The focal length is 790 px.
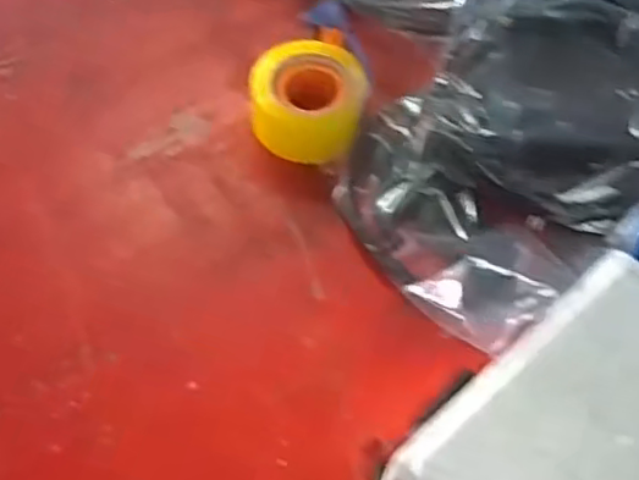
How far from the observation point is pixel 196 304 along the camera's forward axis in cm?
71.3

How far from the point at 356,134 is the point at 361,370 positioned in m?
0.234

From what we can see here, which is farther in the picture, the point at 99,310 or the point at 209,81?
the point at 209,81

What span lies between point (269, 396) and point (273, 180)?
21.8 cm

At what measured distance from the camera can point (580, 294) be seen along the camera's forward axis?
2.185ft

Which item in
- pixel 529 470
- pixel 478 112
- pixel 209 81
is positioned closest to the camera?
pixel 529 470

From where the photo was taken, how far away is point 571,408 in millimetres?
603

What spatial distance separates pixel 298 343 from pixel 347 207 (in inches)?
5.64

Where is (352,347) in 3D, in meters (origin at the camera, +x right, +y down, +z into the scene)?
(0.029, 0.091, 0.698)

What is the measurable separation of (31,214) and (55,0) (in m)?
0.294

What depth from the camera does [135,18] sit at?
91.6 centimetres

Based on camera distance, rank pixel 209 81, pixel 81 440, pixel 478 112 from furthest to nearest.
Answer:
pixel 209 81 > pixel 478 112 > pixel 81 440

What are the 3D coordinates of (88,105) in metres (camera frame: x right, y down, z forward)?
(-0.246, -0.144, 0.840)

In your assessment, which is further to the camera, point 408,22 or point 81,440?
point 408,22

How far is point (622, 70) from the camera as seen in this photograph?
0.772m

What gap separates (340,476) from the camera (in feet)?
2.128

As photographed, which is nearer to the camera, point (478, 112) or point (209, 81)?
point (478, 112)

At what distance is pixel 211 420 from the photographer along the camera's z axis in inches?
26.25

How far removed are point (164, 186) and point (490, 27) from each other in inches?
14.61

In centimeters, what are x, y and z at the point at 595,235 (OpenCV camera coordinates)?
(25.4, -0.5, 73.1)

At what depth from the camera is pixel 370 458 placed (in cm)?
65.3

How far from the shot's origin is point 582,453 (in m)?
0.586

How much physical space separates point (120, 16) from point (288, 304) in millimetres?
429
